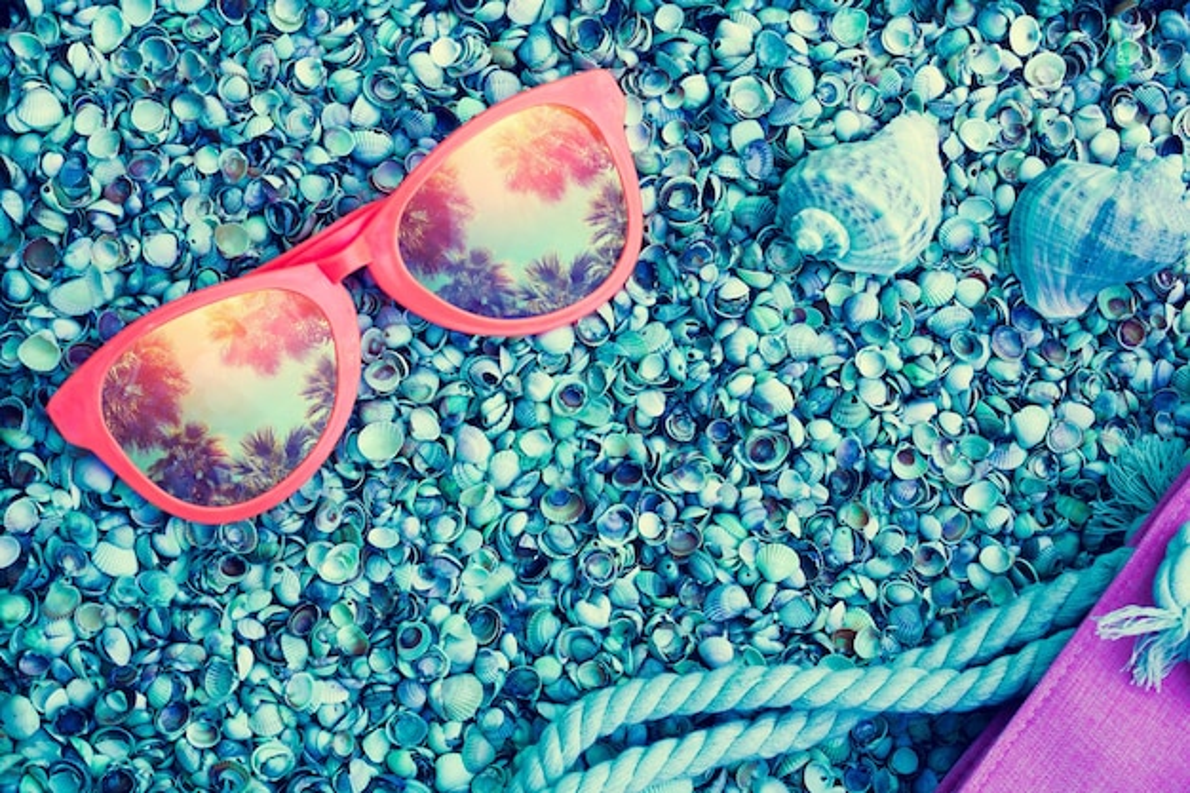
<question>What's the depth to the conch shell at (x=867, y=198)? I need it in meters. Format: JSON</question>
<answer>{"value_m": 0.41}</answer>
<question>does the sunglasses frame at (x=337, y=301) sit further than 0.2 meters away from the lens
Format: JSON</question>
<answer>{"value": true}</answer>
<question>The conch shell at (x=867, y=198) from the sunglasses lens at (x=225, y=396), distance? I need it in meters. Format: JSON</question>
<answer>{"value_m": 0.15}</answer>
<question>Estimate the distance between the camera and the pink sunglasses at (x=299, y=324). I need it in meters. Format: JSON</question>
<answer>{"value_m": 0.40}</answer>
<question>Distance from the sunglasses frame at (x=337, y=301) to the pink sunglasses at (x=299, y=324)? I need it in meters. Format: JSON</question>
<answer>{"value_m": 0.01}</answer>
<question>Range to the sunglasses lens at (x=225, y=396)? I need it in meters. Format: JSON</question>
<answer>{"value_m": 0.39}</answer>
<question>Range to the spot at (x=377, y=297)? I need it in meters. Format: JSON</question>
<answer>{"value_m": 0.41}</answer>
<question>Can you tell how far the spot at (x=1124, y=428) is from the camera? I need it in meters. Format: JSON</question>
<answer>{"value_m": 0.43}</answer>
